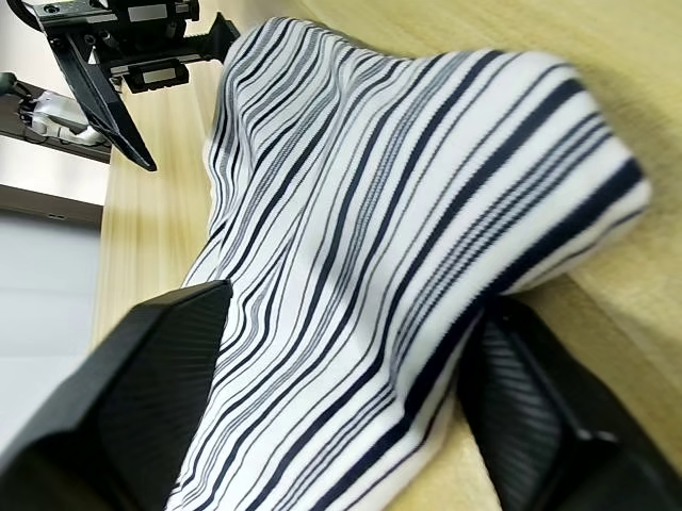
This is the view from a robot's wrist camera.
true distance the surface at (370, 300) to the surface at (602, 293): 59 mm.
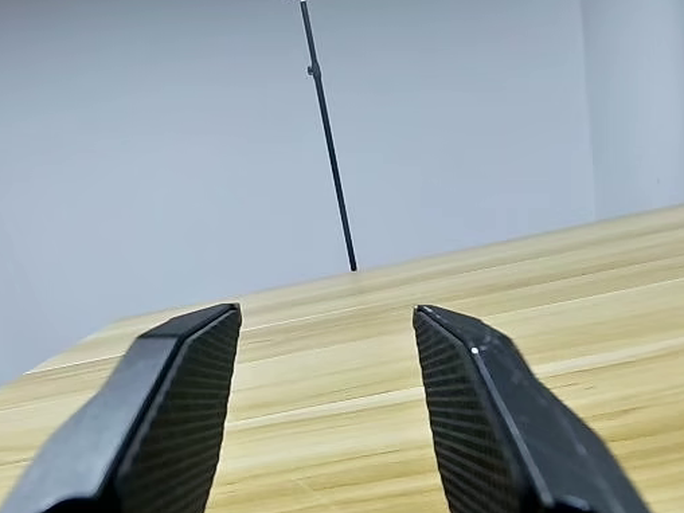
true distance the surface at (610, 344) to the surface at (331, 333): 292 mm.
